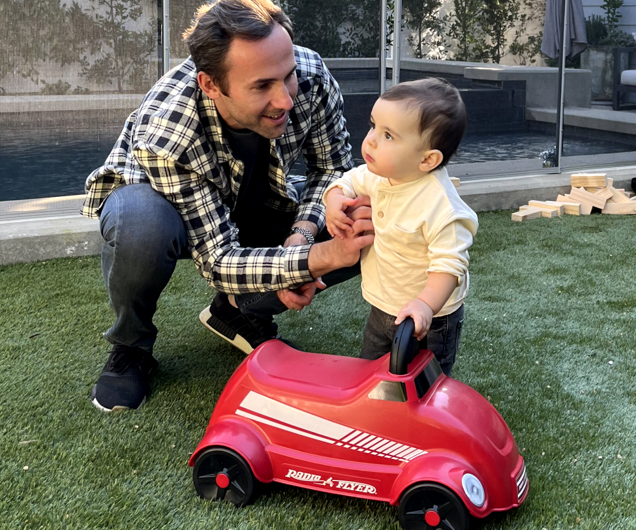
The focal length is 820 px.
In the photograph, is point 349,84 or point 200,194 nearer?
point 200,194

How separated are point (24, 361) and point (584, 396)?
1.70m

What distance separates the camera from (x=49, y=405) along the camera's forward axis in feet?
7.51

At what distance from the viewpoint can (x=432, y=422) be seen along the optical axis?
1.65m

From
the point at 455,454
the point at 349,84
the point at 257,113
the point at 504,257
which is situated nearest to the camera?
the point at 455,454

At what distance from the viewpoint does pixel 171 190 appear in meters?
2.15

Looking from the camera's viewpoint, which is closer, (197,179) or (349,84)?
(197,179)

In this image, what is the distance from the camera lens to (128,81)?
13.9ft

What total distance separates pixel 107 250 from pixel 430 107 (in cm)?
99

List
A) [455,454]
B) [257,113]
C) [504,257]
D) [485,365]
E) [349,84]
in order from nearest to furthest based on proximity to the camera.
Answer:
[455,454]
[257,113]
[485,365]
[504,257]
[349,84]

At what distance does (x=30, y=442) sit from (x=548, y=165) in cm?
423

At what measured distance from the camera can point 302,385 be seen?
1773mm

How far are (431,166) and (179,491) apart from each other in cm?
93

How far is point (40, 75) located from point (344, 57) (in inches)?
67.3

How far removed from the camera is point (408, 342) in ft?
5.34

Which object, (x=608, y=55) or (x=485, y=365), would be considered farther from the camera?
(x=608, y=55)

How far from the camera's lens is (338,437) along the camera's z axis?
172 centimetres

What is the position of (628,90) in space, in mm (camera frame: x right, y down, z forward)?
(2120, -1190, 5566)

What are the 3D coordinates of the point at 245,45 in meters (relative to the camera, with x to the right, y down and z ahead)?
(-0.18, -0.53, 1.98)

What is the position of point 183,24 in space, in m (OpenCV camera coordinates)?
(-0.70, -1.25, 4.25)

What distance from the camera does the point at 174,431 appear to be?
2149 millimetres

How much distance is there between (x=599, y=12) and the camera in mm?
5301

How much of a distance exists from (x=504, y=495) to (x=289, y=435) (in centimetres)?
46
